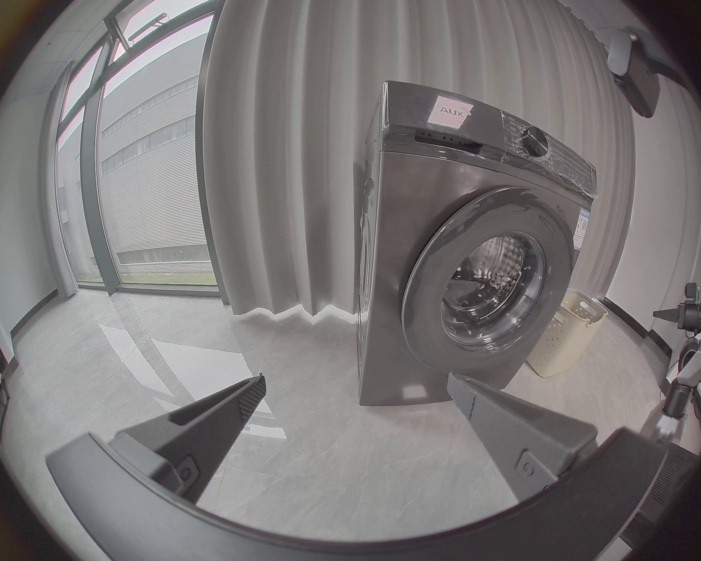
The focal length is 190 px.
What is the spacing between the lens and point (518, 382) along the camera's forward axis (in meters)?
0.611

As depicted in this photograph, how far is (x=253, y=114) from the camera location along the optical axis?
0.568 m

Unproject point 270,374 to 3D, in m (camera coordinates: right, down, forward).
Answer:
(-0.318, 0.375, 0.695)

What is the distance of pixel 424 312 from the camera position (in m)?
0.354

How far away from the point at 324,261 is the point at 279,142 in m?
0.571

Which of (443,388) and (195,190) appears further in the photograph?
(195,190)

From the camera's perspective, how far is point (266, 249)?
33.32 inches

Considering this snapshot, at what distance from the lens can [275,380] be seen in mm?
671

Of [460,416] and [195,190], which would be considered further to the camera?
[195,190]

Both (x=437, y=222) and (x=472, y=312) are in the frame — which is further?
(x=472, y=312)

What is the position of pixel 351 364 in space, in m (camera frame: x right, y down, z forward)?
(0.004, 0.348, 0.763)

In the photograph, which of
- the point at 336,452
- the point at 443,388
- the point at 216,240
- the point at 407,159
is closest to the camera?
the point at 407,159

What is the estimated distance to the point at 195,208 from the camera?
3.007 feet

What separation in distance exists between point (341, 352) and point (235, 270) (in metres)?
0.657

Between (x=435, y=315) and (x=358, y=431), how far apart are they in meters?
0.452

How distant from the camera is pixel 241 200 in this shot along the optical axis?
76.3cm

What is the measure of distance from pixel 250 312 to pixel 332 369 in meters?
0.629

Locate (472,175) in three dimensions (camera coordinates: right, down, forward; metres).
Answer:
(0.206, -0.177, 0.268)

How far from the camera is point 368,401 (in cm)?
56.3

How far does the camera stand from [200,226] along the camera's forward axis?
97.3cm

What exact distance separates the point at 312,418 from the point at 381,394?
0.244 metres

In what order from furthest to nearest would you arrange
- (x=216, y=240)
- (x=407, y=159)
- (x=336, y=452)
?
(x=216, y=240) → (x=336, y=452) → (x=407, y=159)

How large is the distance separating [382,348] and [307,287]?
59.3cm
